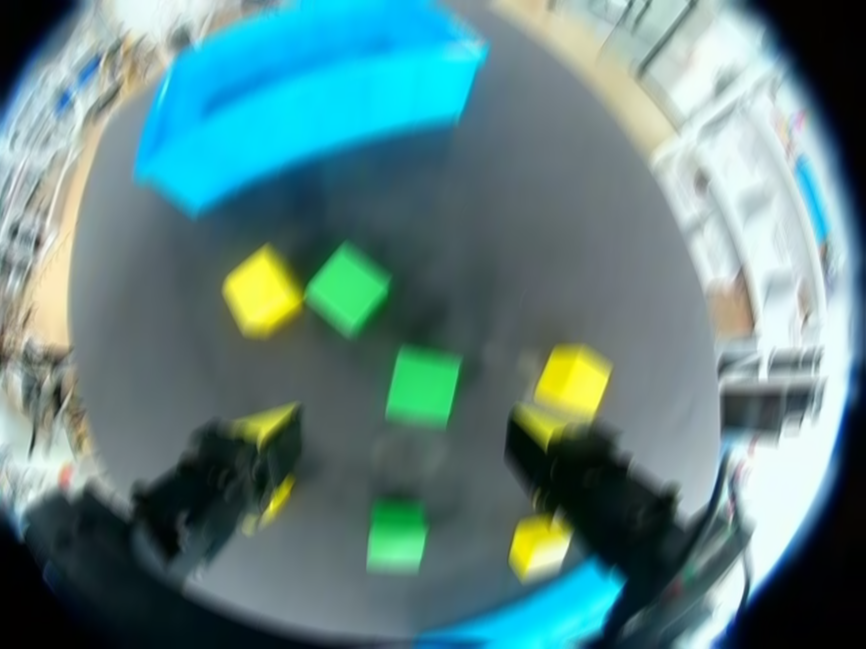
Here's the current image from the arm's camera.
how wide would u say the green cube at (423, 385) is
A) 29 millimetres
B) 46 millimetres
A

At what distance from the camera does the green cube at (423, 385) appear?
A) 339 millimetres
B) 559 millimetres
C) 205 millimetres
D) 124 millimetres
D

